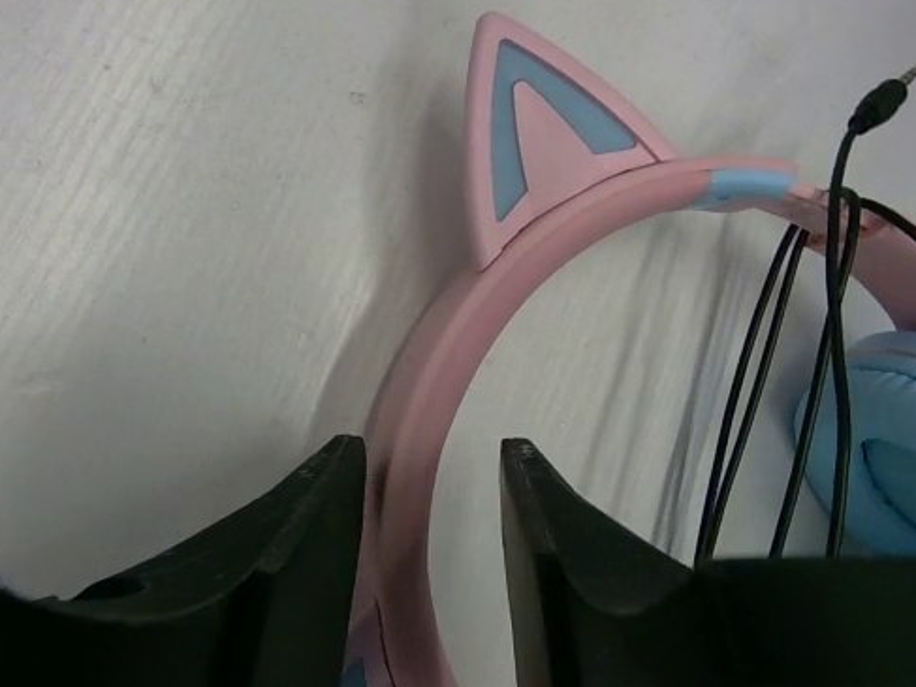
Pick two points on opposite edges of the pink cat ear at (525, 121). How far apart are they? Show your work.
True span ≈ 3.9 cm
Endpoints: (475, 36), (569, 197)
Span in pixels = √((569 − 475)² + (197 − 36)²) = 186 px
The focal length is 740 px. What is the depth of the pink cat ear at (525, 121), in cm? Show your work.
Depth = focal length × true span ÷ span in pixels = 740 × 3.9 ÷ 186 = 15.5 cm
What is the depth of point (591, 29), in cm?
19.6
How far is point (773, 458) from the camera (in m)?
0.229
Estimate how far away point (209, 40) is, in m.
0.154
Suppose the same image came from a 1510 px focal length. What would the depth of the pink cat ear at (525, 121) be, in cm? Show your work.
Depth = focal length × true span ÷ span in pixels = 1510 × 3.9 ÷ 186 = 31.7 cm
